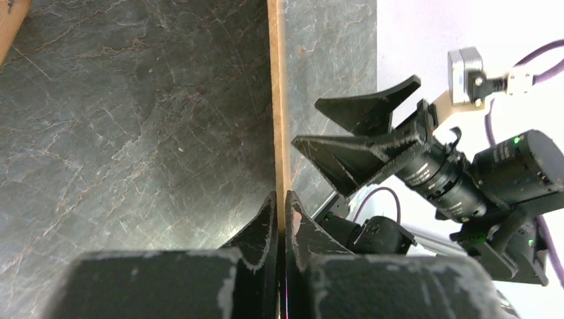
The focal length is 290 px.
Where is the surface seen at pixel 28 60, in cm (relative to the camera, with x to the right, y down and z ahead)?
(-15.8, -6.1, 17.5)

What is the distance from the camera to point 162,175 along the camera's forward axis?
0.263 m

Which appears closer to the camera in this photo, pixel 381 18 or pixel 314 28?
pixel 314 28

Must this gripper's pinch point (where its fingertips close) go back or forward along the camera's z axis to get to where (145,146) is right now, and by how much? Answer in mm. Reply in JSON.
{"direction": "forward", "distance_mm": 95}

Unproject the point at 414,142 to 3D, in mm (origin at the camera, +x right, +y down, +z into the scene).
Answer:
(104, -15, 234)

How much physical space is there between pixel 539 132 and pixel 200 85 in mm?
309

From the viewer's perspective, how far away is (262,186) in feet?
1.246

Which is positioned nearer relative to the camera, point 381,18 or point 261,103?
point 261,103

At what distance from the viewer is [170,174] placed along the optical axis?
0.883 feet

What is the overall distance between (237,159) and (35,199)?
18.3 centimetres

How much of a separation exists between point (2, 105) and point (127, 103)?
0.234 feet

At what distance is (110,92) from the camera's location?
0.214m

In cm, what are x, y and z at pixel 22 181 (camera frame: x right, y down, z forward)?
(-17.1, 1.4, 18.4)

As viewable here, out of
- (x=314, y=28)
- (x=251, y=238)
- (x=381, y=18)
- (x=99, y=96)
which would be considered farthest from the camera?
(x=381, y=18)

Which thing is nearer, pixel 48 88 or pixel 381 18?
pixel 48 88

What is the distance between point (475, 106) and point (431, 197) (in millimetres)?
105

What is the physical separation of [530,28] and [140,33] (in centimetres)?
56.1

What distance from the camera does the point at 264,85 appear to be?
0.342m

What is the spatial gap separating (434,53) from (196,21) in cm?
47.1

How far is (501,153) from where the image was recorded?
25.6 centimetres

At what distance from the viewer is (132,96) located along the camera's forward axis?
227 millimetres

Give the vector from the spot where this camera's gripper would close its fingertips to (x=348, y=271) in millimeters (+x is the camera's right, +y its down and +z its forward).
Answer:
(9, -6, -117)

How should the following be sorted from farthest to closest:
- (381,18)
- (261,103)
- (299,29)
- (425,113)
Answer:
1. (381,18)
2. (299,29)
3. (261,103)
4. (425,113)

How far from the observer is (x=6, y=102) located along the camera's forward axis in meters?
0.171

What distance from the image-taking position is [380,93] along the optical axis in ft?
1.126

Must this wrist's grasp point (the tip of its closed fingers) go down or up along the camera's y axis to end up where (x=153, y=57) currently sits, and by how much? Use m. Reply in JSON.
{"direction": "up", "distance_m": 0.103}

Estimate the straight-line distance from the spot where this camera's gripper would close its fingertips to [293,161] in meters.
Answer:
0.274
